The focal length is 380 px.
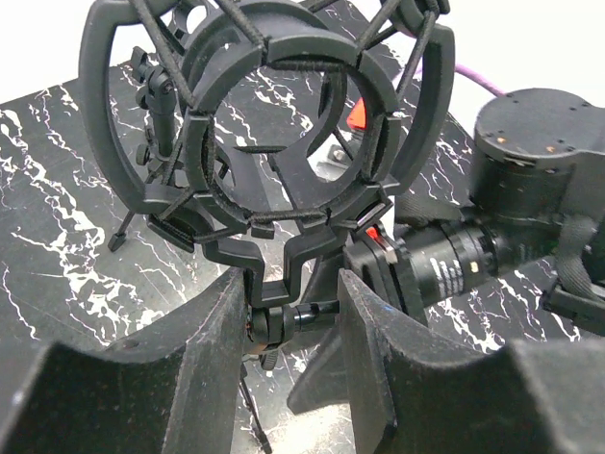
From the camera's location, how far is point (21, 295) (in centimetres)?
37.9

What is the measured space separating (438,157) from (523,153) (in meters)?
0.444

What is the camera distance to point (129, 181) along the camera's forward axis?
9.9 cm

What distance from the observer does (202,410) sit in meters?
0.073

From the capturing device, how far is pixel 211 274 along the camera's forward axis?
0.440 meters

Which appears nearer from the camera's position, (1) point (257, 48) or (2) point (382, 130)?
(1) point (257, 48)

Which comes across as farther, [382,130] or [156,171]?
[156,171]

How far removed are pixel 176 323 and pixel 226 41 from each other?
6.7 centimetres

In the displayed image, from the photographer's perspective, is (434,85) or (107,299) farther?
(107,299)

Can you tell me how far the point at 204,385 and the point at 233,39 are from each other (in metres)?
0.076

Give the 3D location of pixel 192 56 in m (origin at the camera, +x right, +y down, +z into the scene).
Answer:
(-0.026, -0.040, 0.087)

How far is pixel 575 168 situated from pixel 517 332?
1.391 ft

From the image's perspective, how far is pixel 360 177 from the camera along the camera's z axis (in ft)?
0.398

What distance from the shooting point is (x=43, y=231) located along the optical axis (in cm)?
40.7

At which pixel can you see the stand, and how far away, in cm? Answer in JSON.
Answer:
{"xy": [276, 322], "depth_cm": 14.9}

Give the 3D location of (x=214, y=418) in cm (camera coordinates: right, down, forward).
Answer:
(-2.0, 4.3, 8.2)

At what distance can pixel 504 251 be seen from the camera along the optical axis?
0.766ft

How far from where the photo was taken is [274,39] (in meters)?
0.081
